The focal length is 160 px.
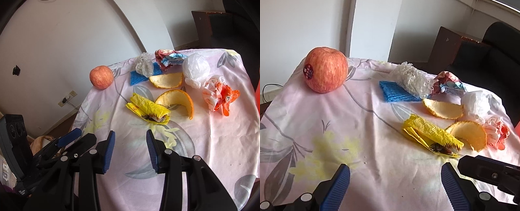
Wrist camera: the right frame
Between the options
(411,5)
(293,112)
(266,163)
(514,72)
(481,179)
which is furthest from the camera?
(411,5)

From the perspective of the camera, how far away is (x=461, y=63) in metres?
0.946

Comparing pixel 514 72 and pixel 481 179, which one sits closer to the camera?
pixel 481 179

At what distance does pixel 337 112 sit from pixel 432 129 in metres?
0.145

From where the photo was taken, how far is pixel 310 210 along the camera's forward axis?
0.060 metres

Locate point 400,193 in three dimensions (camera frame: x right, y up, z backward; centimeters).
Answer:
(1.1, -9.7, -15.7)

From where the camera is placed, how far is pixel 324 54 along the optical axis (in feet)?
0.753

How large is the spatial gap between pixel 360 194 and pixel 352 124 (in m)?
0.104

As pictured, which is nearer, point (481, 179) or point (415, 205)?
point (481, 179)

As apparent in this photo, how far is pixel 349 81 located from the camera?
0.305 metres

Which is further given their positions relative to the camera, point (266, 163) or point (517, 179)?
point (266, 163)

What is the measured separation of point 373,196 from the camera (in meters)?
0.148

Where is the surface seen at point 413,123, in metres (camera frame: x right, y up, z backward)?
(0.033, -0.025, -0.221)

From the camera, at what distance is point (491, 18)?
116.4cm

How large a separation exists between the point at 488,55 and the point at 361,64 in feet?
3.767

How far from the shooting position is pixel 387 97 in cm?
27.3

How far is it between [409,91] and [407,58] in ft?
4.023

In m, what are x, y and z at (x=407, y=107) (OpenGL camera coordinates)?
(0.031, -0.003, -0.276)

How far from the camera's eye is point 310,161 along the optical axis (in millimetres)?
164

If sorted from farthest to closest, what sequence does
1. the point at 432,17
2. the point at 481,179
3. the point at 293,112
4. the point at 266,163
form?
1. the point at 432,17
2. the point at 293,112
3. the point at 266,163
4. the point at 481,179

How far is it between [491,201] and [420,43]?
4.814ft

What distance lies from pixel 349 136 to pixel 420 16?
1.290 metres

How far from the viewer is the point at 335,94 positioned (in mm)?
267
